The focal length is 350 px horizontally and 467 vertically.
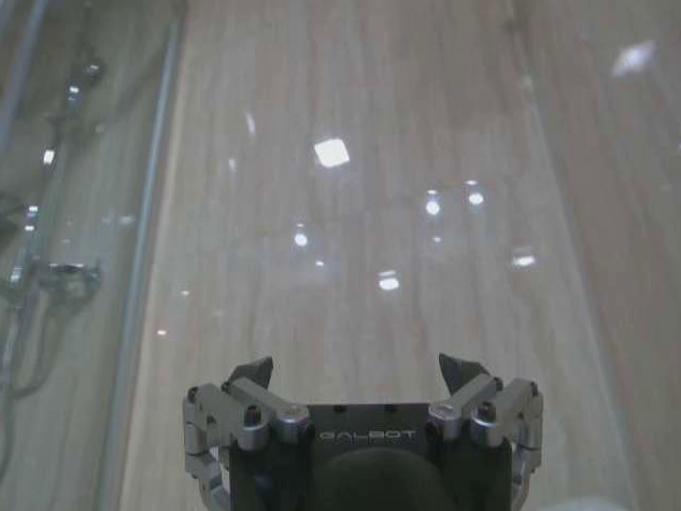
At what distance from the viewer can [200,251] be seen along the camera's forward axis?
96.7cm

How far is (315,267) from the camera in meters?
0.836

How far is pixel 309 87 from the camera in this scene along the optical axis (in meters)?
1.006

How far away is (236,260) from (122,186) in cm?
48.4

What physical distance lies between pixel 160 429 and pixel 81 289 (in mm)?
497

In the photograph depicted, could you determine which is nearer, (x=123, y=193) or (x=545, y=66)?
(x=545, y=66)

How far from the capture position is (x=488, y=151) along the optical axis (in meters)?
0.776

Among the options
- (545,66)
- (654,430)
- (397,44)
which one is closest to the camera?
(654,430)

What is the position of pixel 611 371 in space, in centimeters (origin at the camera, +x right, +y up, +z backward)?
(41.6, -13.4, -52.3)

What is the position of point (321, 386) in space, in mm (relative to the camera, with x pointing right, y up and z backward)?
(-39, -205, -726)

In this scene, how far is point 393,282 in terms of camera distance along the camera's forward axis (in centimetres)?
75.5

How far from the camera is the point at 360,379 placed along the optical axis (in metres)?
0.702

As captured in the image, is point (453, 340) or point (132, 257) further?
point (132, 257)

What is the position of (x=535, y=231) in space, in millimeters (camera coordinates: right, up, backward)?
(380, 34, -675)

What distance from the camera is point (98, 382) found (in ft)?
2.838

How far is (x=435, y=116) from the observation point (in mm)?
852

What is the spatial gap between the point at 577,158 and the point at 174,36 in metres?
1.264

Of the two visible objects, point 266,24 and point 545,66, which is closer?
point 545,66

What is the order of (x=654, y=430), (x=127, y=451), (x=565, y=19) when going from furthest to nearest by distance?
1. (x=127, y=451)
2. (x=565, y=19)
3. (x=654, y=430)

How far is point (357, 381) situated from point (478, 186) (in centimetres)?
40.6

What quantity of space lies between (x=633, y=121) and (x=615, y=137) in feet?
0.137

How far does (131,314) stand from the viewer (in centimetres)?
93.5

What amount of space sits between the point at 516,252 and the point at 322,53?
26.99 inches
